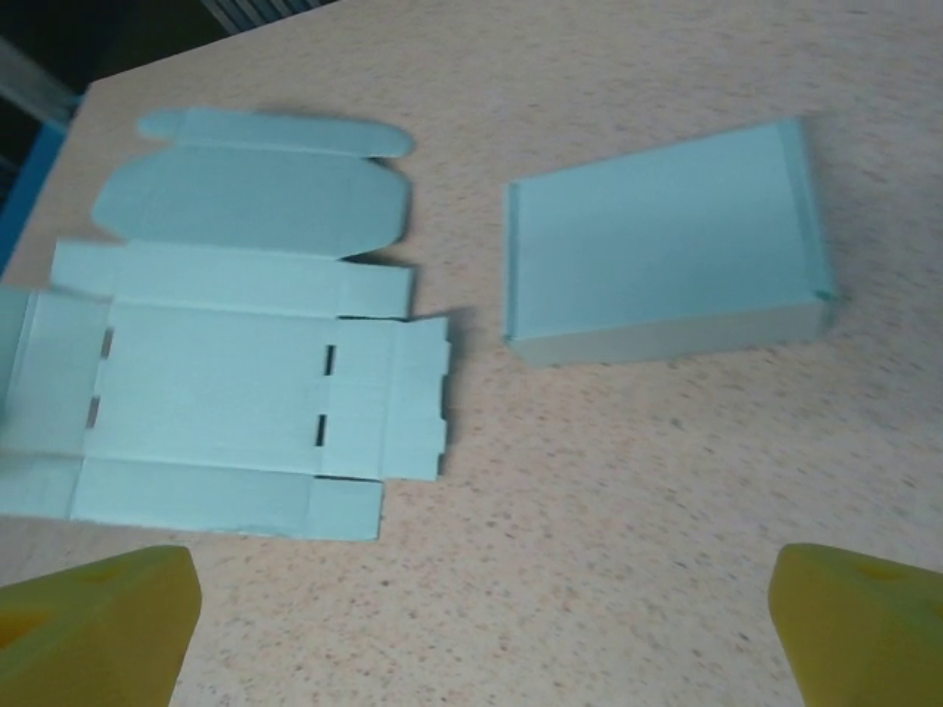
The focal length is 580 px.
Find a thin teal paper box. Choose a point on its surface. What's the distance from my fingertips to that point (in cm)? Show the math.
Where the fingertips would meet: at (482, 573), depth ≈ 9.3 cm
Thin teal paper box: at (682, 249), depth ≈ 28.0 cm
Forward = object depth - fingertip depth = 28.0 - 9.3 = 18.7 cm
Right of the fingertips ≈ 10.0 cm
Down from the fingertips ≈ -8.8 cm
Total distance = sqrt(forward^2 + right^2 + down^2) = sqrt(18.7^2 + 10.0^2 + (-8.8)^2) = 23.0 cm
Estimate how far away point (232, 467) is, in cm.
35.6
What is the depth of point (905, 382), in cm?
25.9
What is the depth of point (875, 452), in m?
0.25
